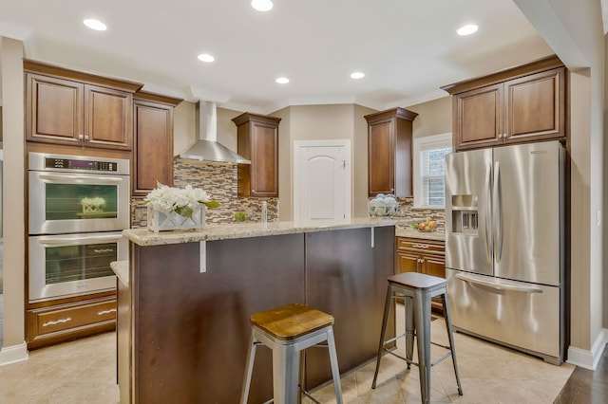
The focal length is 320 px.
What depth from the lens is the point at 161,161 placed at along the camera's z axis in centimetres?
384

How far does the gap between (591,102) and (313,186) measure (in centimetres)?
312

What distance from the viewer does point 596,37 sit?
2.70 meters

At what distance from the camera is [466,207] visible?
310 centimetres

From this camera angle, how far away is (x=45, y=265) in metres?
2.89

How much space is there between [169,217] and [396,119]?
3630 mm

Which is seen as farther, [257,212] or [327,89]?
[257,212]

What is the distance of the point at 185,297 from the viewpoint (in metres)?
1.68

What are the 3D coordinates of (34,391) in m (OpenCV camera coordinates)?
(-1.93, 1.36, 2.27)

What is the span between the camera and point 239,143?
498cm

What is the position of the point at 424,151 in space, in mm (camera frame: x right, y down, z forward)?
(1725, -730, 4551)

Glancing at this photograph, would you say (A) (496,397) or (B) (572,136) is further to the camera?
(B) (572,136)

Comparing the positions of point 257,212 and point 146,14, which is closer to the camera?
point 146,14

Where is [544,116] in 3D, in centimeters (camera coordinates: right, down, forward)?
(210, -75, 276)

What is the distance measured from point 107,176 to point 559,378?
430 cm

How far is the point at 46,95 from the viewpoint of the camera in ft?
9.69

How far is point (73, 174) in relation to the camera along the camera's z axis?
3025 mm

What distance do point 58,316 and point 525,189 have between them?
436 cm

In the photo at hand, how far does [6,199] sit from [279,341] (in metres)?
2.83

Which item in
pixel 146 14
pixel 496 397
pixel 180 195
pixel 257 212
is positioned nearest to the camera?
pixel 180 195

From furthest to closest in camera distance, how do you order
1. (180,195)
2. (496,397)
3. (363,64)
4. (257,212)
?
(257,212)
(363,64)
(496,397)
(180,195)

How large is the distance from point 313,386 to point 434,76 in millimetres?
3562

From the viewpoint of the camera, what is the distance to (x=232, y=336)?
1.84m
